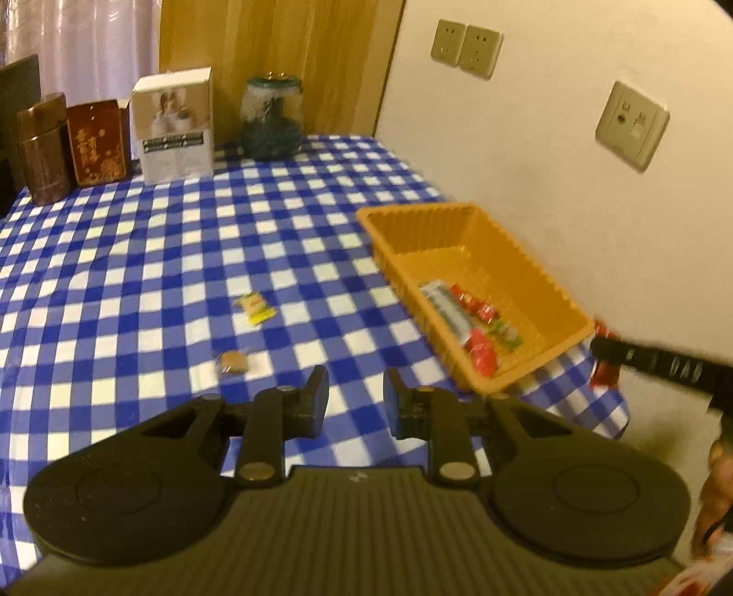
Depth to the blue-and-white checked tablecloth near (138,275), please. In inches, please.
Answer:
15
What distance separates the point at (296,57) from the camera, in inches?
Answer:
23
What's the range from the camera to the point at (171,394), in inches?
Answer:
11
